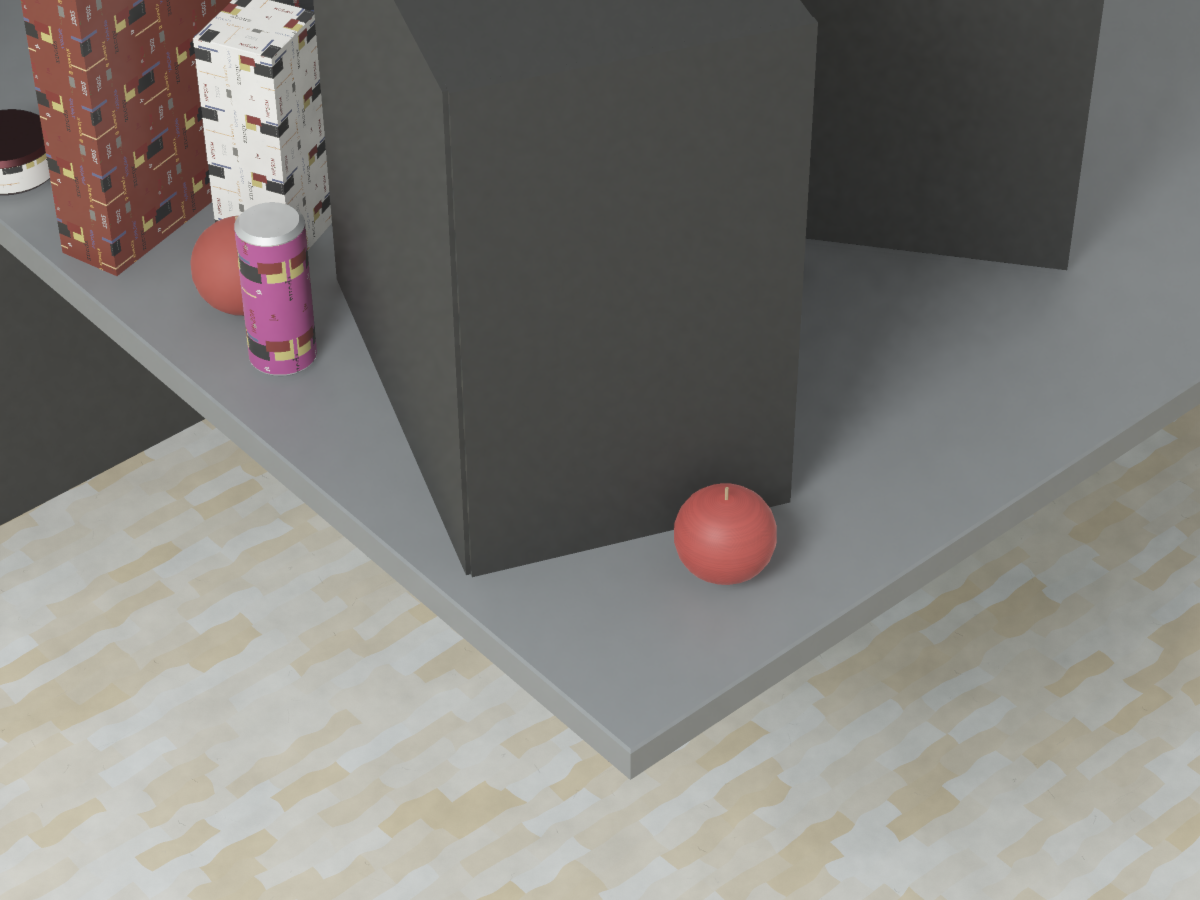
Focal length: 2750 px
Q1. What's the range from the camera to the point at (982,10)? I need it in metres.
A1. 2.1 m

Q2. How far off is the can at (276,288) from the point at (14,165)? I need it in metres.
A2. 0.3 m

Q3. distance camera the can at (276,288)
I need it in metres.
A3. 2.1 m

Q4. Pick the nearer of the point at (329,175) and the point at (741,761).
A4. The point at (329,175)

Q5. Which sits in front relative to the camera, the point at (794,845) or the box at (264,111)?
A5. The box at (264,111)

Q6. the depth at the point at (664,225)? I need it in metres.
A6. 1.8 m

